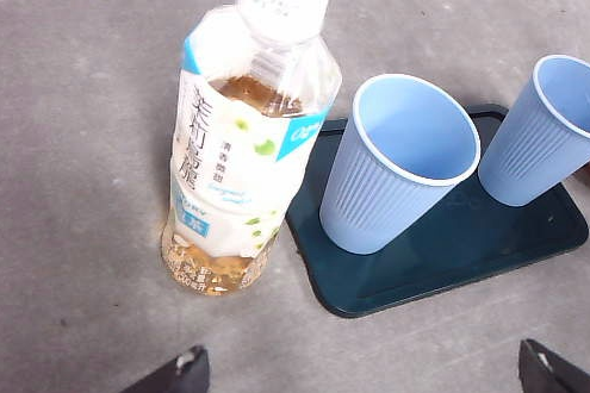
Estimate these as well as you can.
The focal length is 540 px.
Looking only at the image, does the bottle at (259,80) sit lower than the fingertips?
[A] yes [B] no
B
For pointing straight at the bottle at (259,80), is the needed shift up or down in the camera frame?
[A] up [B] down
A
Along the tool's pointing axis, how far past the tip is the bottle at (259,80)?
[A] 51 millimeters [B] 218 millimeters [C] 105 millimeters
C
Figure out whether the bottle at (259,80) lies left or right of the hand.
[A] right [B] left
B
